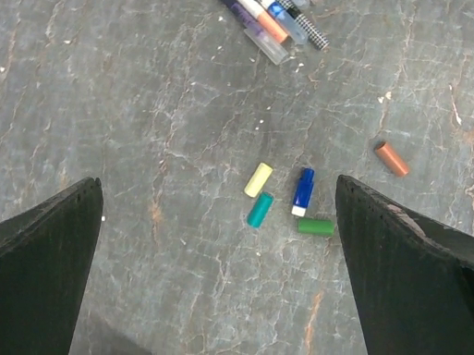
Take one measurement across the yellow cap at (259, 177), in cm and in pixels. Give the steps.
True size ≈ 3.1 cm
Edge pixels: (249, 195), (267, 165)
Apparent size = √((267 - 249)² + (195 - 165)²) = 35 px
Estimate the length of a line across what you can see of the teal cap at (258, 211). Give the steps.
True size ≈ 3.2 cm
Edge pixels: (251, 226), (267, 194)
Apparent size = √((267 - 251)² + (226 - 194)²) = 36 px
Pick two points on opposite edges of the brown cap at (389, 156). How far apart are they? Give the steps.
True size ≈ 3.4 cm
Edge pixels: (378, 144), (405, 174)
Apparent size = √((405 - 378)² + (174 - 144)²) = 40 px
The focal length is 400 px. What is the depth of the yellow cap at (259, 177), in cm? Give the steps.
Distance = focal length × true size / apparent size = 400 × 3.1 / 35 = 35.4 cm
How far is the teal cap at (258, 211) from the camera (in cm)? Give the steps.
Distance = focal length × true size / apparent size = 400 × 3.2 / 36 = 35.6 cm
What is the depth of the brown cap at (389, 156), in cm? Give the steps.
Distance = focal length × true size / apparent size = 400 × 3.4 / 40 = 34.0 cm
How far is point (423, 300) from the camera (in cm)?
8.4
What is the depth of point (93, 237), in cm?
13.7
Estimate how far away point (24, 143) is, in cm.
40.8
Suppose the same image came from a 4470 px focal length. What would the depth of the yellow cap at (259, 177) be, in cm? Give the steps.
Distance = focal length × true size / apparent size = 4470 × 3.1 / 35 = 395.9 cm
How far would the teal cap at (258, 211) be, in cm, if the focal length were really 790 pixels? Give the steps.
Distance = focal length × true size / apparent size = 790 × 3.2 / 36 = 70.2 cm
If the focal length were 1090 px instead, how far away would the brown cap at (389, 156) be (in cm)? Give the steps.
Distance = focal length × true size / apparent size = 1090 × 3.4 / 40 = 92.7 cm
